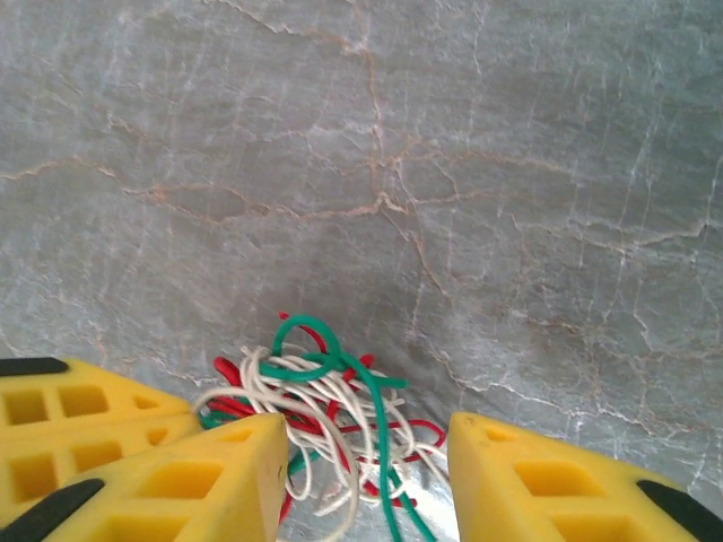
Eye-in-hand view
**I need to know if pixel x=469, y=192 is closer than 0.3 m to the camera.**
Yes

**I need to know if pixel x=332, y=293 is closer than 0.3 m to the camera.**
Yes

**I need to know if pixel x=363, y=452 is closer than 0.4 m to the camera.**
Yes

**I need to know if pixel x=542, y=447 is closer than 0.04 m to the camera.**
No

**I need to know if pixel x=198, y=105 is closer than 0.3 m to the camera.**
Yes

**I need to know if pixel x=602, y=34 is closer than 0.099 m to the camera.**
No

